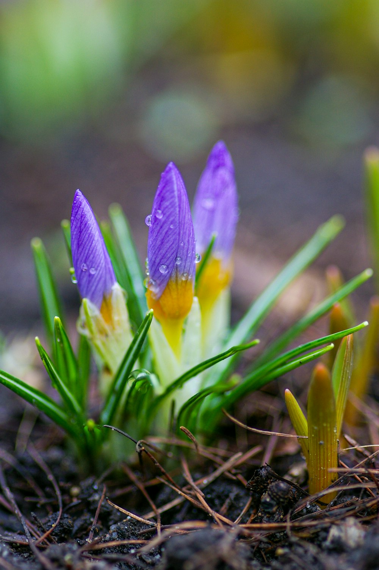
**Which would be longer on a tape measure, the crocus bud seen at (223, 229) or the emerging yellow shoot seen at (321, 433)?**
the crocus bud

**Can I get the width of the purple crocus flower seen at (170, 255)? A rough figure will do.**
about 1 centimeter

**In this picture, how far from the camera is the emerging yellow shoot seen at (321, 433)? A rough figure will do.**
about 13 centimeters

**Measure how far the crocus leaf seen at (277, 290) and the purple crocus flower seen at (170, 255) are from each other. A rough figure will do.**
about 4 centimeters

**Estimate depth: the purple crocus flower seen at (170, 255). A rough figure will do.**
about 13 centimeters

**wondering how long the green sprout seen at (323, 420) is
A rough figure will do.**
about 3 centimeters

